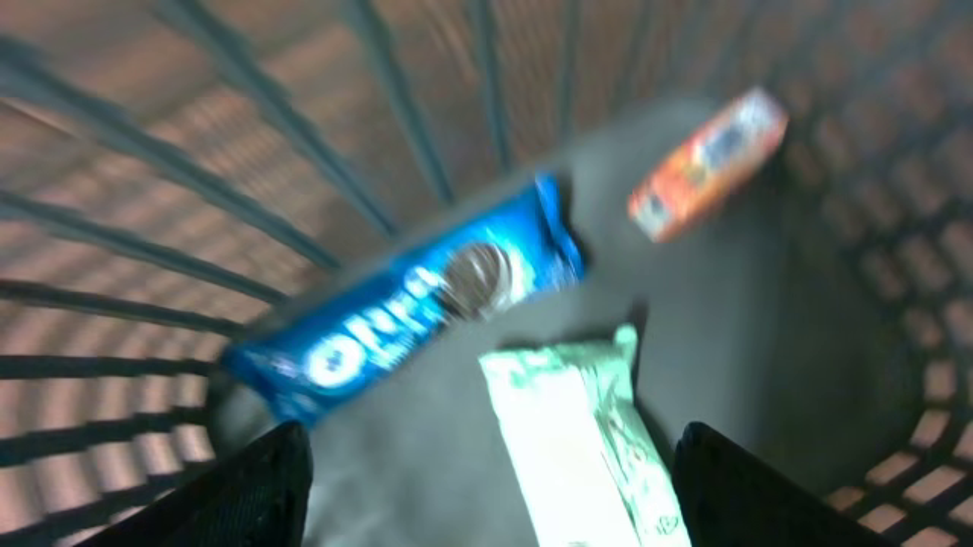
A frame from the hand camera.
(1) When handing tools across in bottom-to-top image order, which of the blue packet located at (x=508, y=257) or the pale green packet located at (x=593, y=476) passes over first?
Solution: the pale green packet
(2) If you cropped rows off the top of the photo one at a time, which of the blue packet located at (x=508, y=257) or the small orange packet located at (x=715, y=161) would disappear first?
Solution: the small orange packet
(3) From the camera's view, if the gripper moved a little rightward, would the space between it and the pale green packet located at (x=593, y=476) get larger or smaller?
Solution: smaller
(4) If you read the image row by row starting at the bottom edge, which of the pale green packet located at (x=593, y=476) or the small orange packet located at (x=715, y=161) comes up first?
Solution: the pale green packet
